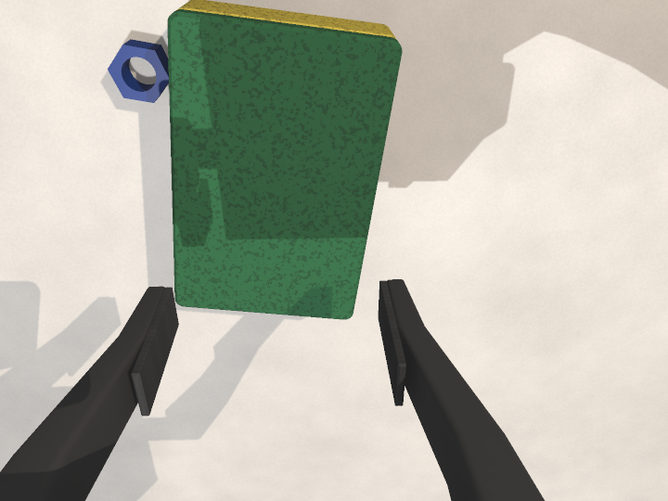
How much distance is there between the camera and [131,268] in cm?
21.2

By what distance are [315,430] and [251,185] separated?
146 millimetres

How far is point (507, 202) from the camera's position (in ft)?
0.664

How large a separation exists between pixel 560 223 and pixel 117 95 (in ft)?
0.540

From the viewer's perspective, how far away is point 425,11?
0.167 meters

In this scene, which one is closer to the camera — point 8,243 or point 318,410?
point 8,243

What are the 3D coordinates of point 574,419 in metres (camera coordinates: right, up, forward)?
(0.117, -0.083, 0.266)

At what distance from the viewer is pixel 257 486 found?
11.25 inches

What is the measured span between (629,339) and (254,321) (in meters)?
0.164

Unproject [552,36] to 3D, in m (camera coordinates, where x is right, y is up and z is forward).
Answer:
(0.069, 0.067, 0.172)

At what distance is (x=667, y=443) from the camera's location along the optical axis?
0.278m

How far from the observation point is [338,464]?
27.8 cm

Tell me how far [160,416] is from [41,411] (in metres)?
0.054

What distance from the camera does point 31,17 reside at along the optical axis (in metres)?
0.164

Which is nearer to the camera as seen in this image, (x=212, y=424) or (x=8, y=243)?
(x=8, y=243)

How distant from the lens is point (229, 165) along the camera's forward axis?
0.530 ft

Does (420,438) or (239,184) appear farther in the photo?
(420,438)
